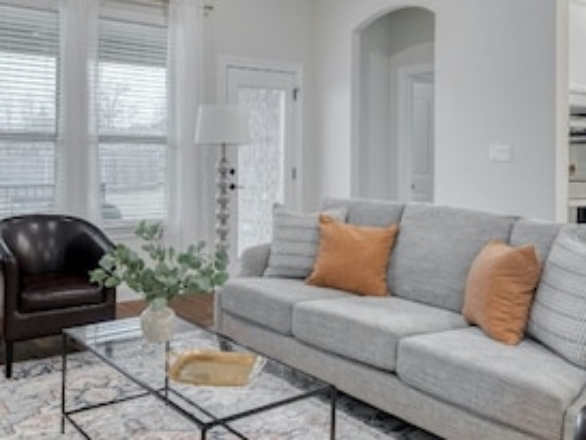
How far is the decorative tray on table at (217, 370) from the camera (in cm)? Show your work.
Edges: (169, 365), (264, 365)
True size: about 35.2 cm
Size in the image = 264 - 169 = 95 px
Focal length: about 600 px
Depth = focal length * true size / size in the image = 600 * 35.2 / 95 = 222.3 cm
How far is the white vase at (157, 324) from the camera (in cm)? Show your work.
Edges: (157, 298), (157, 343)
True size: about 18.2 cm
Size in the image = 343 - 298 = 45 px
Depth = focal length * true size / size in the image = 600 * 18.2 / 45 = 242.7 cm
